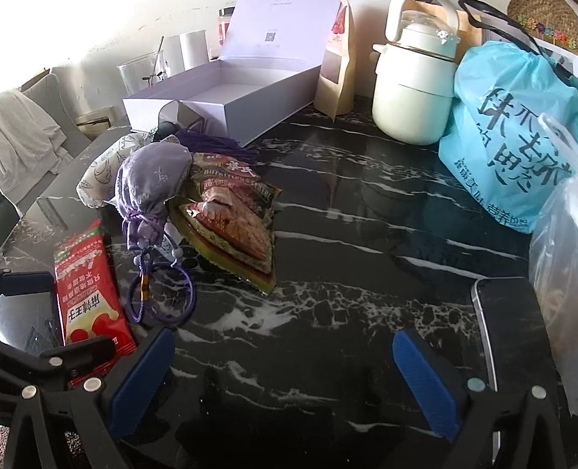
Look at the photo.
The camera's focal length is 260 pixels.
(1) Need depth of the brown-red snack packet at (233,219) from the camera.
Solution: 14.8 centimeters
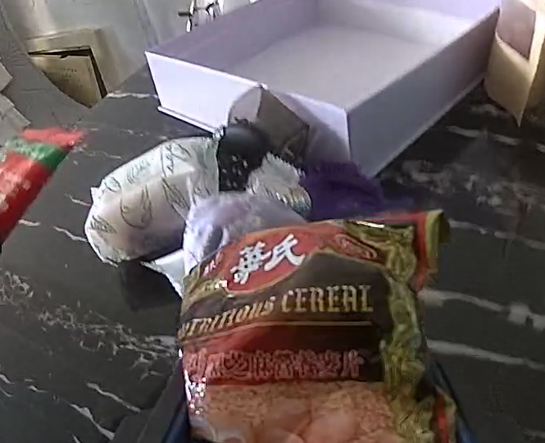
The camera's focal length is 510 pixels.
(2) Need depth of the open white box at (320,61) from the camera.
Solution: 45.8 centimeters
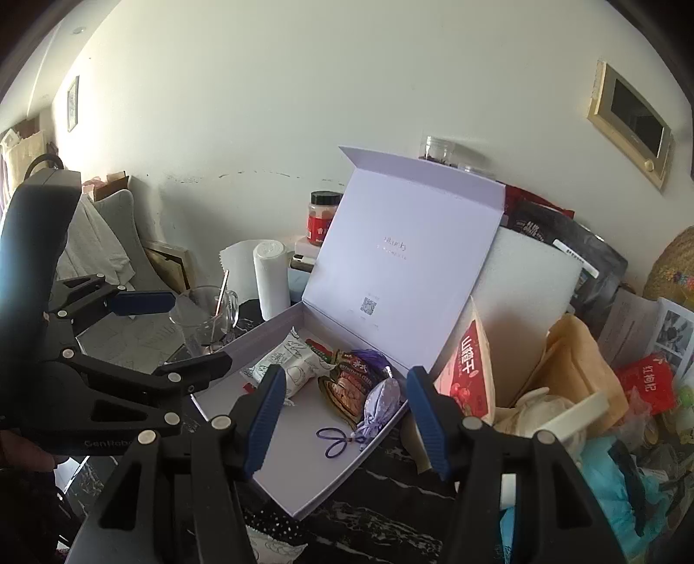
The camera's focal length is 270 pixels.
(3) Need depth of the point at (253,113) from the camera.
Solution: 47.6 centimeters
